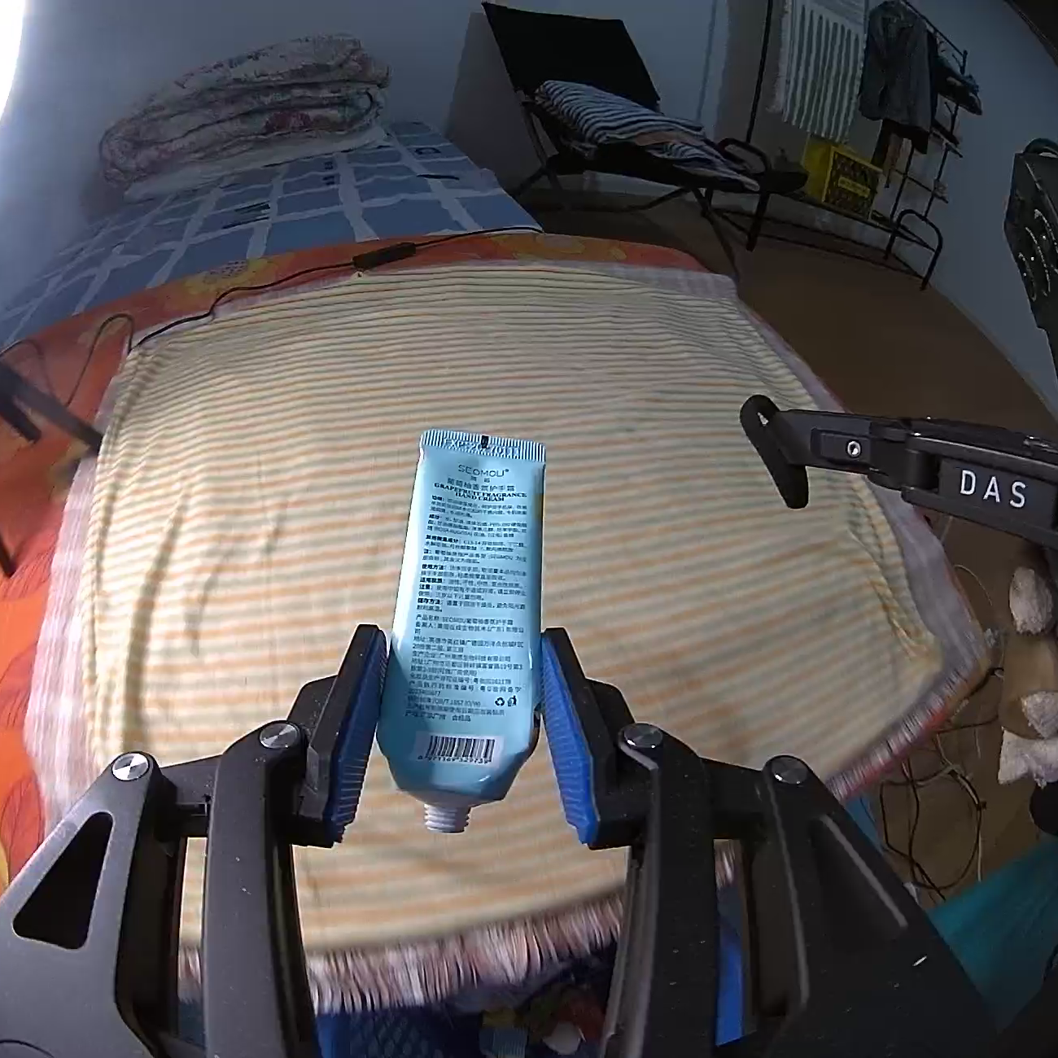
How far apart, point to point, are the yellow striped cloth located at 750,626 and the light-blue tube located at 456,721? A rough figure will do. About 8 inches apart.
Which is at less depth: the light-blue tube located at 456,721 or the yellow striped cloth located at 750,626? It looks like the light-blue tube is nearer.
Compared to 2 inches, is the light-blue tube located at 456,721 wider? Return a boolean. False
